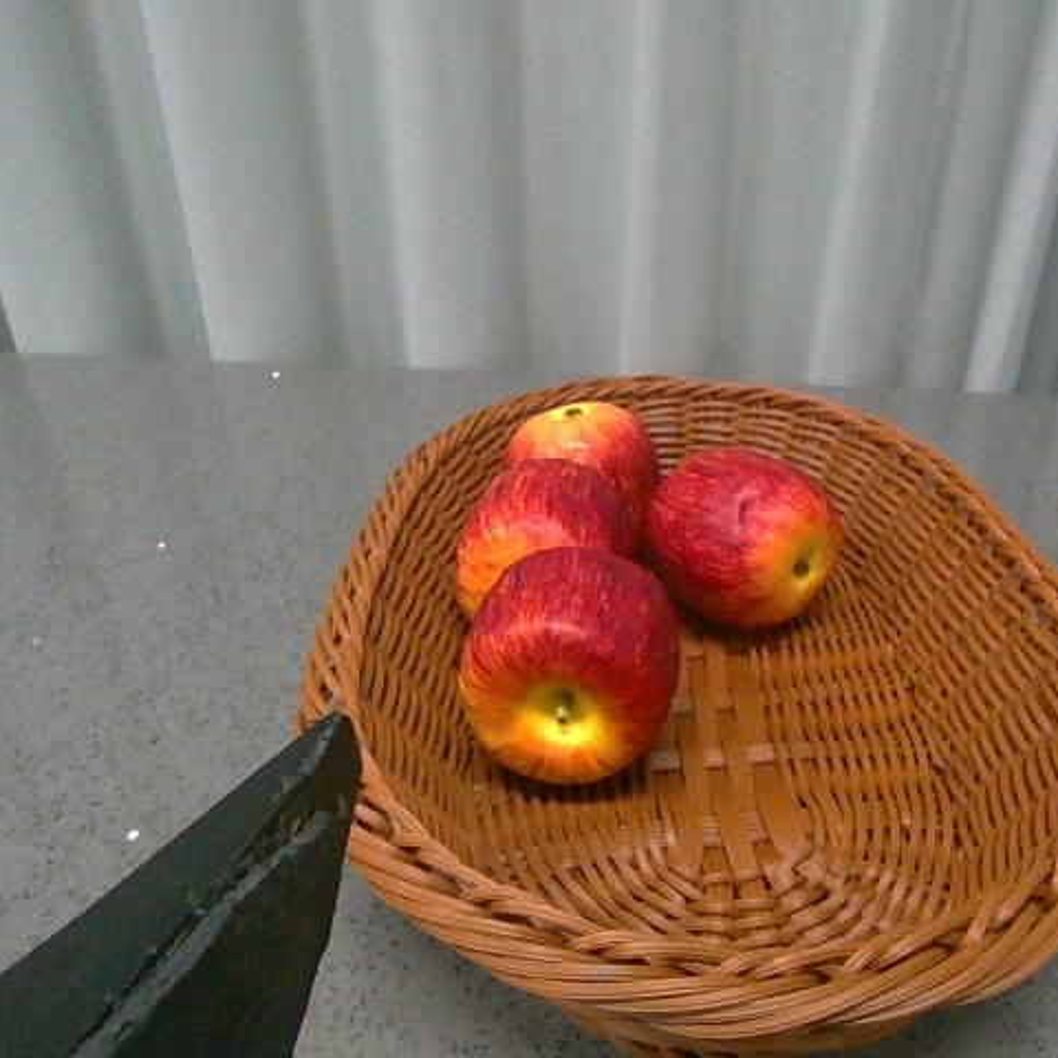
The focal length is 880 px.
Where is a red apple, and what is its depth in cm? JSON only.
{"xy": [536, 505], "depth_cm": 30.7}
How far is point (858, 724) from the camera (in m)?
0.31
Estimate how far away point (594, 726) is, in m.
0.26
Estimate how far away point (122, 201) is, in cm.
64.6
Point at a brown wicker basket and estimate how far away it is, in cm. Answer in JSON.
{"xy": [840, 854], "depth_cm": 25.7}
